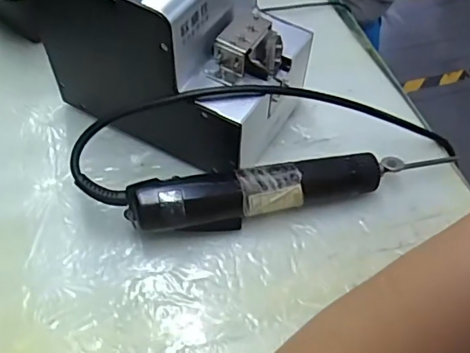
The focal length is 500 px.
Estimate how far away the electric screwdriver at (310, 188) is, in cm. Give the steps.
Opposite edges: (126, 205), (453, 161)
Actual span parallel to the image plane ≈ 26.6 cm
Span in the image = √((453 - 126)² + (205 - 161)²) = 330 px
Depth = focal length × actual span / span in the image = 500 × 26.6 / 330 = 40.3 cm
